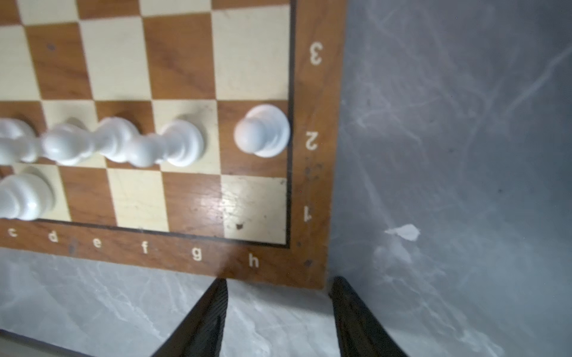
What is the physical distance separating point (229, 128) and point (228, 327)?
107 mm

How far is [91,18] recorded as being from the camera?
7.2cm

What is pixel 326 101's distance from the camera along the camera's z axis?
66 mm

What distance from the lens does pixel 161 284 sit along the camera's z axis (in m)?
0.12

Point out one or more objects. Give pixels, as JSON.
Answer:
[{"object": "white pawn", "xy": [261, 131]}]

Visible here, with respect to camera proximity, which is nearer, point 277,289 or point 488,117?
point 488,117

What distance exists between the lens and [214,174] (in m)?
0.08

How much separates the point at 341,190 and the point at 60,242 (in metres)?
0.14

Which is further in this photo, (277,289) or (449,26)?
(277,289)

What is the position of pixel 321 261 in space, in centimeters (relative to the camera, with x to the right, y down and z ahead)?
(1.7, 3.3, 7.9)

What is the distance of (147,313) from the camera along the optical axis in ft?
0.40

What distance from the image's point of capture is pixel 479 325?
0.09 metres

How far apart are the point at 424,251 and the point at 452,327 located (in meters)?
0.04

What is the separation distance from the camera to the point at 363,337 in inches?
2.43

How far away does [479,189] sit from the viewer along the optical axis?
0.257ft

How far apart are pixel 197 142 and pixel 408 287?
0.356 feet

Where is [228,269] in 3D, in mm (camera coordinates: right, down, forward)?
(-22, 39, 87)
